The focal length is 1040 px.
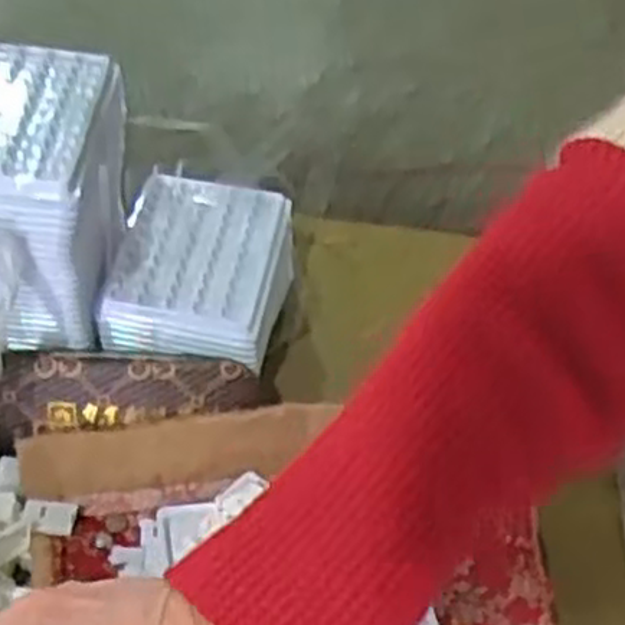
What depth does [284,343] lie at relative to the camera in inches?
25.95

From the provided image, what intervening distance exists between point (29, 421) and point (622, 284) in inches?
13.50

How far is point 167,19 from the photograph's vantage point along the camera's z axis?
1276 millimetres

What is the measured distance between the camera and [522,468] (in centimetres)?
28.1

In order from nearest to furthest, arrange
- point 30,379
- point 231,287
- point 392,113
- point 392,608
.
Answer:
point 392,608 < point 30,379 < point 231,287 < point 392,113

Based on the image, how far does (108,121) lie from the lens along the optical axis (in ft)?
1.818

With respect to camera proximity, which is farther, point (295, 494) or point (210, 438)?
point (210, 438)

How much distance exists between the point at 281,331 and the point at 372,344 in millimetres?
81

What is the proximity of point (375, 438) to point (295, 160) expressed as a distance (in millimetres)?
1221

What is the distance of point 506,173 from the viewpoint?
1.522m

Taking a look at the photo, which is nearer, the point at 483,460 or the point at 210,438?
the point at 483,460

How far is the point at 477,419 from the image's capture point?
27.7 cm

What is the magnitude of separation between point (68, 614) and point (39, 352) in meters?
0.296

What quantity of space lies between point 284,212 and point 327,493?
393 mm

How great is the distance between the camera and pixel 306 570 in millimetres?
261

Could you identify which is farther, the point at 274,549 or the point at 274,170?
the point at 274,170

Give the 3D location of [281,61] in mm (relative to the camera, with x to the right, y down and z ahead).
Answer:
(-41, -325, 1375)

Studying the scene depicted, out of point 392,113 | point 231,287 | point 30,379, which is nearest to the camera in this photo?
point 30,379

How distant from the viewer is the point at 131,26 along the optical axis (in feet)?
4.270

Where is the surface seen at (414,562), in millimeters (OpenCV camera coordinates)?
(26, 64, 265)

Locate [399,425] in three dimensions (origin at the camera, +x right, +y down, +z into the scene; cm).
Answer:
(2.4, 3.1, 28.2)

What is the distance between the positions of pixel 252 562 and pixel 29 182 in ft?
0.889

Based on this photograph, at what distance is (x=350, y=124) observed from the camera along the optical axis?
1451mm
